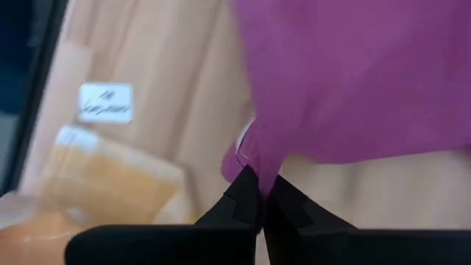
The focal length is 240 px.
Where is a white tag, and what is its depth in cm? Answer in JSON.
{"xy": [105, 99], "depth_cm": 21.5}
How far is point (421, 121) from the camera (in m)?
0.194
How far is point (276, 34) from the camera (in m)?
0.198
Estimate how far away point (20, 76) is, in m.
0.220
